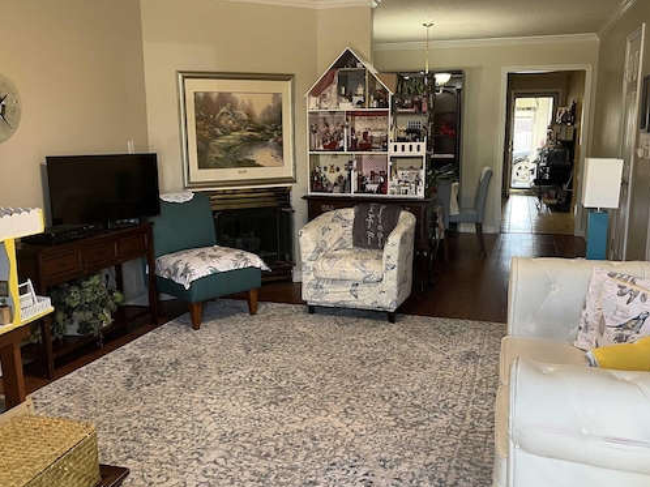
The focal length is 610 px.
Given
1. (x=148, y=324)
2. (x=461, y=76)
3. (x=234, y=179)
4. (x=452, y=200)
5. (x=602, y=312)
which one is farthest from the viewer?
(x=461, y=76)

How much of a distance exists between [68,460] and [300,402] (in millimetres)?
1854

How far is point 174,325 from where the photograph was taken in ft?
15.0

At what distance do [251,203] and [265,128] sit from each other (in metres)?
0.68

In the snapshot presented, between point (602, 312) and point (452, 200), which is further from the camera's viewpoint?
point (452, 200)

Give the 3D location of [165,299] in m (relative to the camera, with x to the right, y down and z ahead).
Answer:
(-1.40, 0.49, 5.38)

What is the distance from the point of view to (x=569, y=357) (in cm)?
256

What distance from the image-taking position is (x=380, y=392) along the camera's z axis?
334 cm

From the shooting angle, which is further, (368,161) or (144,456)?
(368,161)

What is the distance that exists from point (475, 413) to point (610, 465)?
5.10 ft

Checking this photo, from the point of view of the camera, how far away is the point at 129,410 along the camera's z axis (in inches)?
125

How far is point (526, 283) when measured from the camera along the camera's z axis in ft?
9.53

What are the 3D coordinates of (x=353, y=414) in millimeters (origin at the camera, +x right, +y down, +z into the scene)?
(142, 862, 3086)

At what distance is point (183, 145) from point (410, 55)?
4301 mm

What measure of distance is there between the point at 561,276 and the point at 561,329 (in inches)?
9.9

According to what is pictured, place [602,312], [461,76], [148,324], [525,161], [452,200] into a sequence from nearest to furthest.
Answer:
[602,312], [148,324], [452,200], [461,76], [525,161]

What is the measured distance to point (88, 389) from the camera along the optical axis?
3458 millimetres

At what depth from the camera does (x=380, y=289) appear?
14.7ft

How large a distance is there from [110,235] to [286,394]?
1.72m

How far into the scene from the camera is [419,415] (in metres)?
3.06

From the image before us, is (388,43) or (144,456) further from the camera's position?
(388,43)

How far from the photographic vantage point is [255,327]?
450cm

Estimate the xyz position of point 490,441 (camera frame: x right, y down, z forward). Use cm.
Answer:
(75, 90, 278)
